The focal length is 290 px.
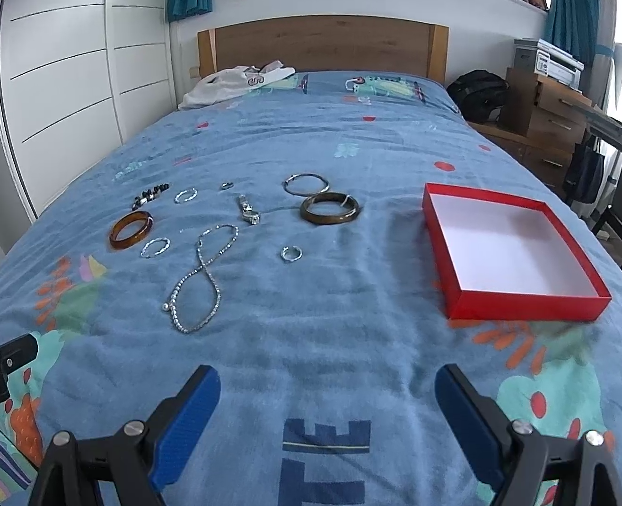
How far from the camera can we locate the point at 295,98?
113.0 cm

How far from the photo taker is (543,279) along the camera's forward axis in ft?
0.857

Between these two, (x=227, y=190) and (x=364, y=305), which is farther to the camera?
(x=227, y=190)

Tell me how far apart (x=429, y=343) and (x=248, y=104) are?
3.786 feet

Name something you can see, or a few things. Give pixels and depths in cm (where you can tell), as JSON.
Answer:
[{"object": "black bag", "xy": [479, 93], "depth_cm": 125.5}, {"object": "dark bangle", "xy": [330, 208]}, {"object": "empty red box", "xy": [512, 256], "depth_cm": 29.8}, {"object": "wooden headboard", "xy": [323, 45], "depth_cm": 142.9}, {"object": "wooden dresser", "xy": [545, 109], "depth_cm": 108.0}, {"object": "amber bangle", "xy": [131, 230]}]

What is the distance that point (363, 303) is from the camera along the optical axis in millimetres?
250

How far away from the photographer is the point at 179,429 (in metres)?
0.070

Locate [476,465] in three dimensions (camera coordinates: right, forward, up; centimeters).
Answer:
(4.9, 5.9, -6.2)

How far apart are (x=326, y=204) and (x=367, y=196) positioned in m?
0.063

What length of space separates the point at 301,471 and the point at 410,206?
34.4cm

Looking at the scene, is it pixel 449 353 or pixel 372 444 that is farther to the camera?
pixel 449 353

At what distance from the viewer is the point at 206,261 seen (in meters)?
0.312

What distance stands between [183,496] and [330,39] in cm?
193.8

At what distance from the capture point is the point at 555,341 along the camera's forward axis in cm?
19.5

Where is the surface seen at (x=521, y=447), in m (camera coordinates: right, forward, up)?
(0.055, 0.048, -0.049)

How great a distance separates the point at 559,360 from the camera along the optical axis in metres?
0.179

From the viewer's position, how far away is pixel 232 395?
7.58 inches

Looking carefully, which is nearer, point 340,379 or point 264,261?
point 340,379
